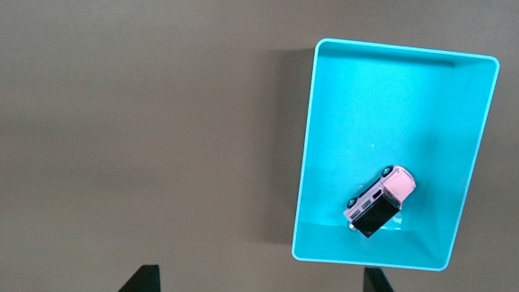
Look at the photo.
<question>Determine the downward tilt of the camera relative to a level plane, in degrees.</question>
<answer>75 deg</answer>
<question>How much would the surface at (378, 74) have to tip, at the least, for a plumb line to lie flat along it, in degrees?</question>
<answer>90 deg</answer>
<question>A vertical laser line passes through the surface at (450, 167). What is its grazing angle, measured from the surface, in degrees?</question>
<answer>7 deg</answer>
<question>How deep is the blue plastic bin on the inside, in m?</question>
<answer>0.100 m</answer>
